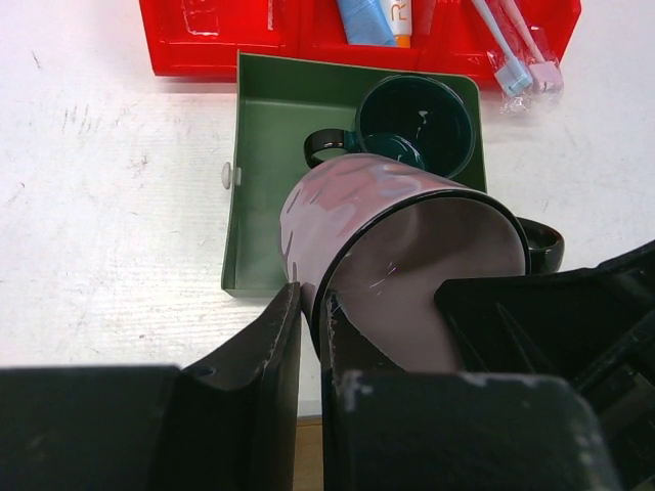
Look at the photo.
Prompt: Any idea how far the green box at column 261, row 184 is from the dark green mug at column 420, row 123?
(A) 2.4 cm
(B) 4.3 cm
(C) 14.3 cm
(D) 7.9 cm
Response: C

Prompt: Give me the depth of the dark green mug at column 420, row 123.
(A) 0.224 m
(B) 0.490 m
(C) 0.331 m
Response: C

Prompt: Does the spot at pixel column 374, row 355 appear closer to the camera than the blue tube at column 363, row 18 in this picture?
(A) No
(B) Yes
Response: B

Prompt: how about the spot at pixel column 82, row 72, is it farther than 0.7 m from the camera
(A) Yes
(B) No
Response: B

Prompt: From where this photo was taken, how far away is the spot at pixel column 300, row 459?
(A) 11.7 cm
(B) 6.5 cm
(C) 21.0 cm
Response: B

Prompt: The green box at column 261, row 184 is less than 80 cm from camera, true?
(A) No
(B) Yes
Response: B

